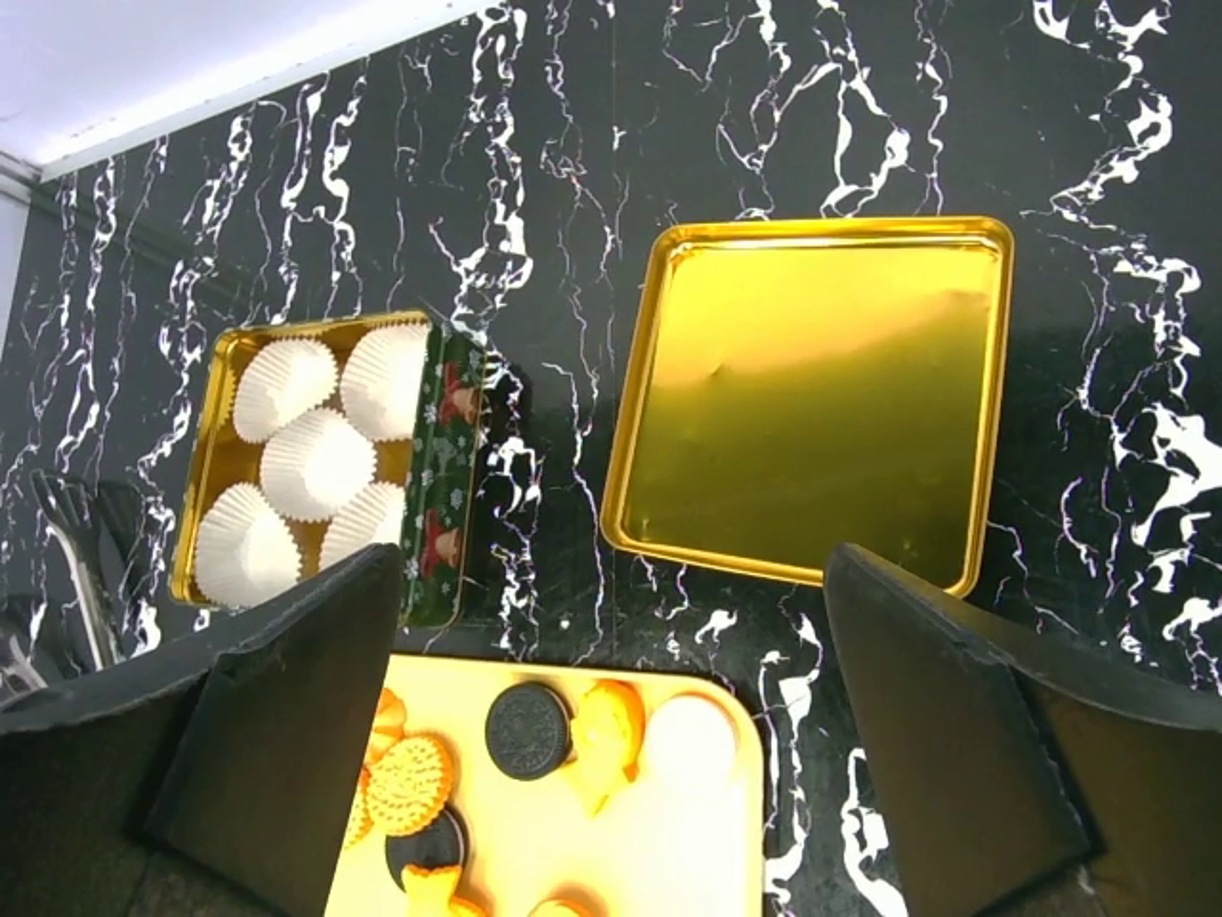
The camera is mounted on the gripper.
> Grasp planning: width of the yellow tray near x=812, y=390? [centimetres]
17.7 centimetres
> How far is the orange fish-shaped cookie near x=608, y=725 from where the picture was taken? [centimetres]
34.9 centimetres
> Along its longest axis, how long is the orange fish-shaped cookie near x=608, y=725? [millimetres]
64 millimetres
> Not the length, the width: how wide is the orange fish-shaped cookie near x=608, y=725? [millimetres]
31 millimetres
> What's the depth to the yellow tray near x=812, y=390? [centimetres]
36.0 centimetres
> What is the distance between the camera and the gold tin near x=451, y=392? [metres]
0.408 metres
